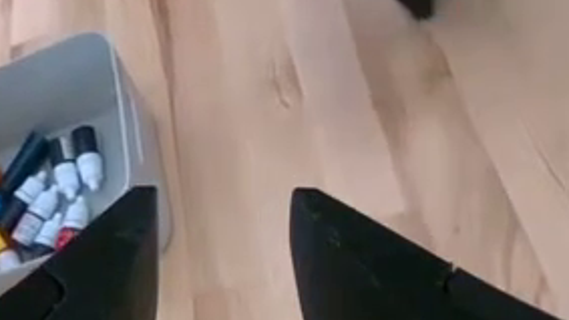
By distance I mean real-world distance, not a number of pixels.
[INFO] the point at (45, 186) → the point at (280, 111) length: 17.3 centimetres
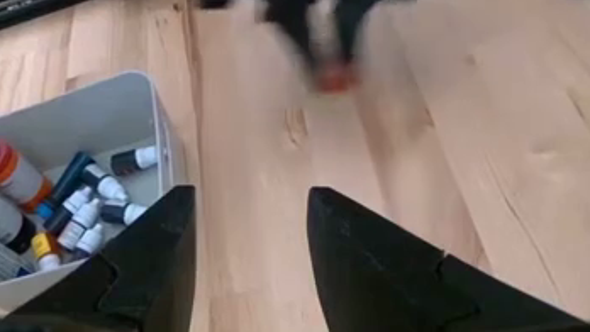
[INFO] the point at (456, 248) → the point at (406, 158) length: 7.4 centimetres
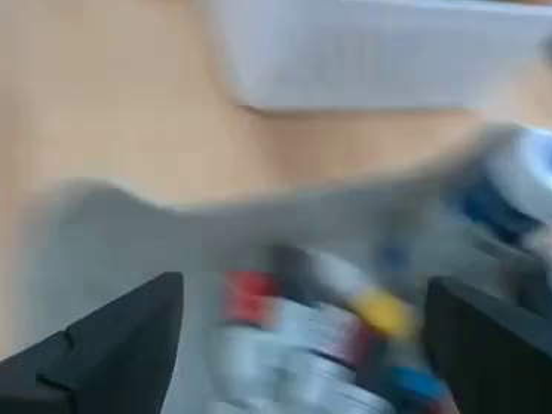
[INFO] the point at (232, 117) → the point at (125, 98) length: 5.3 centimetres
